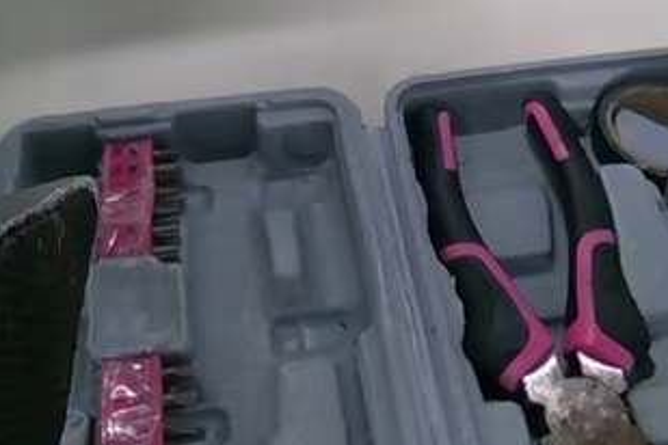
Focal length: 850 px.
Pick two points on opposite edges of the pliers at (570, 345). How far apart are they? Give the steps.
Actual span ≈ 4.7 cm
Edge pixels: (478, 374), (643, 323)
Apparent span = sqrt((643 - 478)^2 + (374 - 323)^2) = 173 px
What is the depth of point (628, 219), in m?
0.26
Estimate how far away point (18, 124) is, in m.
0.28
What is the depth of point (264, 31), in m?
0.33
